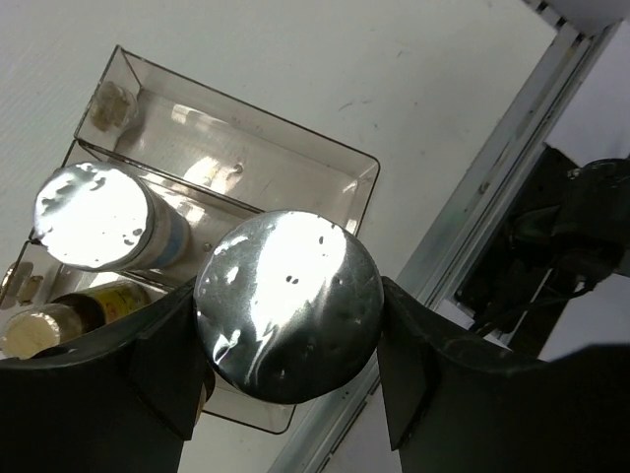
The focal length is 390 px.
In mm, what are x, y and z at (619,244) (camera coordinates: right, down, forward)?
(218, 3, 266)

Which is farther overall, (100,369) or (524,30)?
(524,30)

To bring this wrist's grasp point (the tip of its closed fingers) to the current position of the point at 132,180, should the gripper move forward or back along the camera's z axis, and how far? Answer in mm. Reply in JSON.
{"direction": "forward", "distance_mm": 54}

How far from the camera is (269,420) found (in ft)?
1.046

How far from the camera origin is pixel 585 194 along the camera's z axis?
29.2 cm

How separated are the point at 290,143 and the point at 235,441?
0.281m

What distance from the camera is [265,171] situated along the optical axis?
368mm

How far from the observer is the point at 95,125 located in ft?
0.982

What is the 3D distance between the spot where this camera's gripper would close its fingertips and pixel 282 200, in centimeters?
22.7

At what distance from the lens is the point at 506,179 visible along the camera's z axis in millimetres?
424

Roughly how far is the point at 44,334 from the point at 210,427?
7.93 inches

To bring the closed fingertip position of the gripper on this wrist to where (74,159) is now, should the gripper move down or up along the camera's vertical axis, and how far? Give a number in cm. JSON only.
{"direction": "up", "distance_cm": 7.8}

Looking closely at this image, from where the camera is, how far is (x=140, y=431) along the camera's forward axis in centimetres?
8.3

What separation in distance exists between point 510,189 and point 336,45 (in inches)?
9.31

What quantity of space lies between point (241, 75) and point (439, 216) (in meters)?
0.241

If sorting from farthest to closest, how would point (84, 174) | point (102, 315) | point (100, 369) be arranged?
point (102, 315)
point (84, 174)
point (100, 369)

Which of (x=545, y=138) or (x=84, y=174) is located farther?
(x=545, y=138)

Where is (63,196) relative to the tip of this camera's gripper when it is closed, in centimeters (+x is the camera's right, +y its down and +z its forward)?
(-12.0, -3.9, 4.7)

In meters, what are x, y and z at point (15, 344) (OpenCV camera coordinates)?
(-0.143, 0.051, 0.186)

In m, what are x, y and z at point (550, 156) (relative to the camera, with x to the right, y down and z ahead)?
(0.264, -0.091, 0.415)

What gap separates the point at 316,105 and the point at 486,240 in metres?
0.223

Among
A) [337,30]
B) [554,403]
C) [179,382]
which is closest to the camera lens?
[554,403]

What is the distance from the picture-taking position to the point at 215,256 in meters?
0.123

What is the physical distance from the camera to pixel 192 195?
0.351 metres

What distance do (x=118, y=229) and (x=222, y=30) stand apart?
0.857 ft

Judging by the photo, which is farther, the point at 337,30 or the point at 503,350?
the point at 337,30

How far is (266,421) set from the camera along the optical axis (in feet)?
1.036
